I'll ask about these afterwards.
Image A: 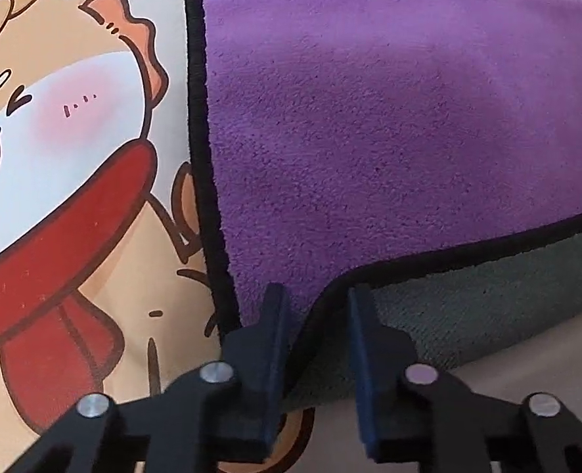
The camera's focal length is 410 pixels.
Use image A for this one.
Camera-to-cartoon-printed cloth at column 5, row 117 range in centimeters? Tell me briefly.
The depth is 14.0cm.

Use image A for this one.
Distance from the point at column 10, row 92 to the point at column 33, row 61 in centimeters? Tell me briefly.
They're about 1.8cm apart.

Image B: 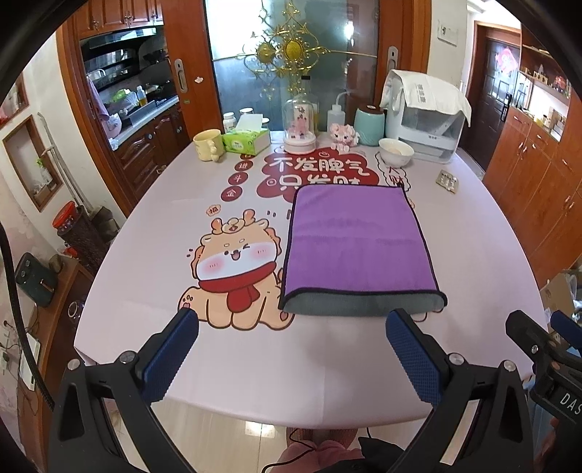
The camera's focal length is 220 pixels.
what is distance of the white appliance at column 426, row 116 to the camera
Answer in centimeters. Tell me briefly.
The depth is 52.5cm.

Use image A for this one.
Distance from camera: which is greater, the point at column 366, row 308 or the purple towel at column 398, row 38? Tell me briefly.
It would be the purple towel at column 398, row 38.

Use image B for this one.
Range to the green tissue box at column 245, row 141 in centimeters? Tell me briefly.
It's 63.5cm away.

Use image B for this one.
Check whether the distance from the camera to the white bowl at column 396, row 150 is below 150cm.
Yes

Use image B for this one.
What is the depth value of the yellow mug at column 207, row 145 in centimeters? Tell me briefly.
The depth is 60.7cm.

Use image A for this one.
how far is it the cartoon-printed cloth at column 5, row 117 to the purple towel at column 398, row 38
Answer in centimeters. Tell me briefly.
About 17.7cm apart.

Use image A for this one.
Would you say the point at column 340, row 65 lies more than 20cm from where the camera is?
No

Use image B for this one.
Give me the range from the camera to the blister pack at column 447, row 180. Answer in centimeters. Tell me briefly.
Around 56.7cm.

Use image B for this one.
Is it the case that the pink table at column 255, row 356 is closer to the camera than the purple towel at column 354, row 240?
Yes

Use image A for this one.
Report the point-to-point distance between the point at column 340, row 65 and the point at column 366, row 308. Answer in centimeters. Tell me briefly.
I'd say 9.7cm.

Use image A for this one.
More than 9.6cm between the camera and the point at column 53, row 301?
Yes

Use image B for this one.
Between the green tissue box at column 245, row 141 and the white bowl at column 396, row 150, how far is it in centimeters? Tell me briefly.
approx 47.7cm

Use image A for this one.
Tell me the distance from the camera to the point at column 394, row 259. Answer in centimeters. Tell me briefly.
Roughly 13.2cm.

